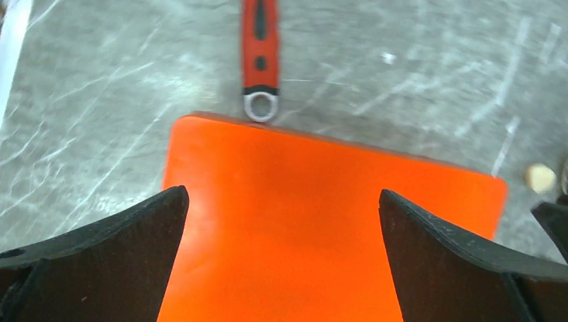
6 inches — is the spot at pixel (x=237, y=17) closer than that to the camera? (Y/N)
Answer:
N.
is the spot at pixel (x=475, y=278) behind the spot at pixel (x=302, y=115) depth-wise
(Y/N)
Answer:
N.
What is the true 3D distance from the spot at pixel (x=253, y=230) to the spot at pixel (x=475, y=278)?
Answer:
9.1 inches.
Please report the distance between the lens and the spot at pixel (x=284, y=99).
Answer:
13.3 inches.
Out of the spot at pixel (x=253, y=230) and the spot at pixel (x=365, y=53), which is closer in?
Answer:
The spot at pixel (x=253, y=230).
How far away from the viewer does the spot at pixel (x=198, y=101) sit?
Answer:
12.9 inches.
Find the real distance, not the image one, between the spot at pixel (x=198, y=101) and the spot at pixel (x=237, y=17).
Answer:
3.5 inches.
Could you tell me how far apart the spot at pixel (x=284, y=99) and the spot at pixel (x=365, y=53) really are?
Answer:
3.8 inches.
